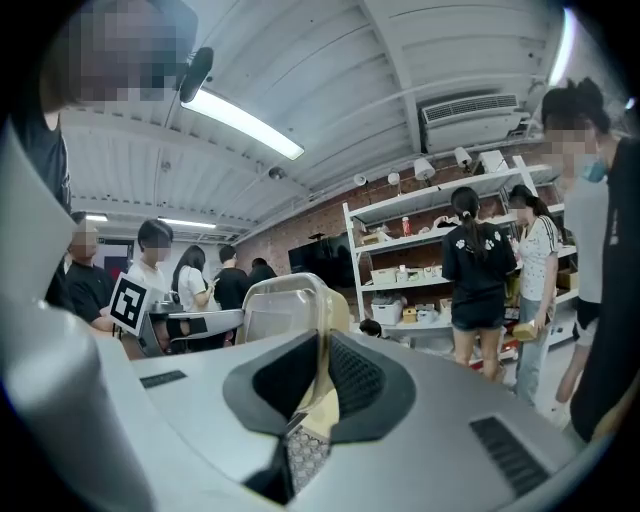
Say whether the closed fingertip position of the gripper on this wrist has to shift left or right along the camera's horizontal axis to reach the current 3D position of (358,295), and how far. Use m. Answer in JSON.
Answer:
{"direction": "right", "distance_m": 0.368}

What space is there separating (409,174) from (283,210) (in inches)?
93.00

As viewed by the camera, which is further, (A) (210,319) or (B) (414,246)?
(B) (414,246)

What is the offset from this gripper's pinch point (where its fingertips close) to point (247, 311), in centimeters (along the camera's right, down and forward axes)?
(-9.8, 2.2, 7.9)

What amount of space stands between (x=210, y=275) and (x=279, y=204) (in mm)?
2928

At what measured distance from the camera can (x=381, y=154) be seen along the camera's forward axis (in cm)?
187.5

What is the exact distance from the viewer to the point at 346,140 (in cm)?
159.0

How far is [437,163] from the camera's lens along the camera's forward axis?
1515mm

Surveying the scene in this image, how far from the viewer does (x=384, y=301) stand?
4.641 feet

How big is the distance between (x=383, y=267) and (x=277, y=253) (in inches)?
83.54

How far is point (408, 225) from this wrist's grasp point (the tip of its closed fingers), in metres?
1.509

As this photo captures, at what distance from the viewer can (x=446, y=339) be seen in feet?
3.963

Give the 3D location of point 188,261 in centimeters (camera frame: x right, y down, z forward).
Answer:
(-112.3, 4.1, 99.5)

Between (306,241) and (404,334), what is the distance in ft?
6.845

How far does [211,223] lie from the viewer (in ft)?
8.397

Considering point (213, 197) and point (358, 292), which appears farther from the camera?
point (213, 197)

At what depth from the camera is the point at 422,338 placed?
4.811ft

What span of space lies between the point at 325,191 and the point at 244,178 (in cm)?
128.5

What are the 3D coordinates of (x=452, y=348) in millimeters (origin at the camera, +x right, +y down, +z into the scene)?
(1239, 887, 1042)

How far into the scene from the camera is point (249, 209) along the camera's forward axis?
2.930m

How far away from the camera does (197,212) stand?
2.468 metres

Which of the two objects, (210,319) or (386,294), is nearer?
(210,319)

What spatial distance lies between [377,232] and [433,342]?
1356 millimetres

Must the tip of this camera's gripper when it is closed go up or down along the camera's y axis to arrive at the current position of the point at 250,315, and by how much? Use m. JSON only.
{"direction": "down", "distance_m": 0.025}

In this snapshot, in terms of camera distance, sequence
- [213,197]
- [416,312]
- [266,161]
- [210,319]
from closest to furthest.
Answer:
[210,319] → [416,312] → [266,161] → [213,197]

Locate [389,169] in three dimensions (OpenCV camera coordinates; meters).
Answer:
(0.895, -1.191, 1.785)

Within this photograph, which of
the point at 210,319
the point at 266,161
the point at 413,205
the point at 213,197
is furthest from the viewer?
the point at 213,197
